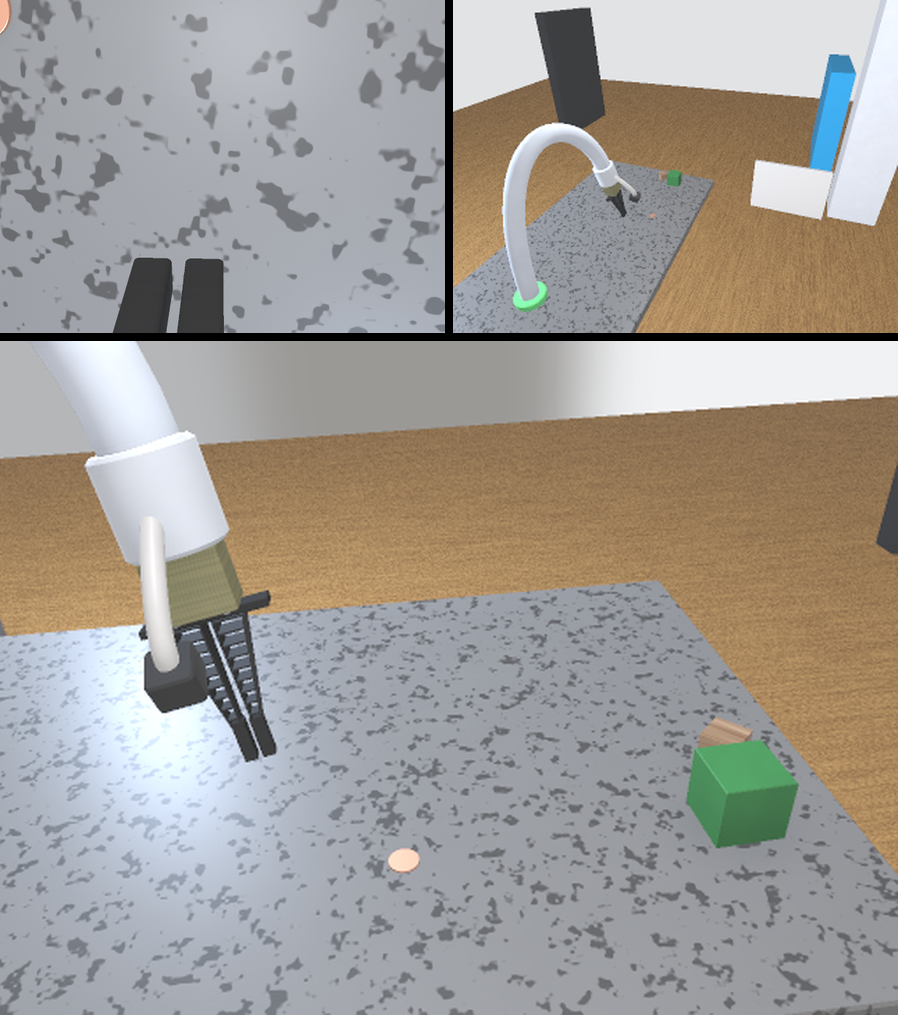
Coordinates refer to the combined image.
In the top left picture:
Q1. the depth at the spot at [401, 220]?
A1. 16.4 cm

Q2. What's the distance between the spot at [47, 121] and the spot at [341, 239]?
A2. 12.7 cm

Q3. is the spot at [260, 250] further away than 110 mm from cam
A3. Yep

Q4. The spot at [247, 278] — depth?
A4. 18.1 cm

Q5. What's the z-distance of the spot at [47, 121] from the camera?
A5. 17.6 cm

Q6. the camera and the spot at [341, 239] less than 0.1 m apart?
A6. Nope

